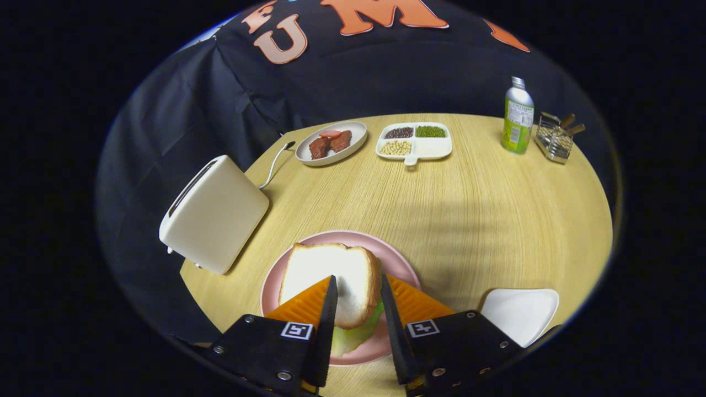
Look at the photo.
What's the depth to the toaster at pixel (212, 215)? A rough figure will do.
Close to 0.24 metres.

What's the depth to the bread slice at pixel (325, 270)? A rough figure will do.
Close to 0.16 metres.

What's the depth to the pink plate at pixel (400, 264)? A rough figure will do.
Close to 0.18 metres.

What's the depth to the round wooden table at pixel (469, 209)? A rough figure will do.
Close to 0.22 metres.

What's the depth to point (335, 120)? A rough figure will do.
Close to 0.79 metres.

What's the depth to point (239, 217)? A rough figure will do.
Close to 0.29 metres.

